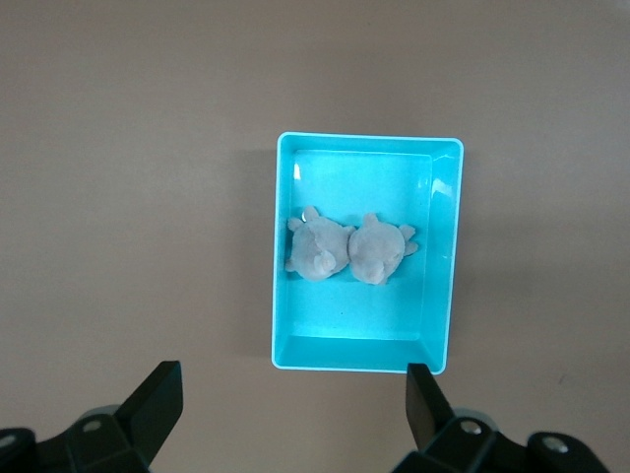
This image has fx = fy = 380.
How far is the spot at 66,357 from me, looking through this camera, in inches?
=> ~24.8 in
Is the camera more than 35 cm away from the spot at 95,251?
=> Yep
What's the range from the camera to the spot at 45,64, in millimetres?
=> ~574 mm
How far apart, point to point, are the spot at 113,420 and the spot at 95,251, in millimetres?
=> ~582 mm
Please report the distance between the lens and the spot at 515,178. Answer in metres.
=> ~0.597 m
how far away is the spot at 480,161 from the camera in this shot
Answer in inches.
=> ~23.4 in
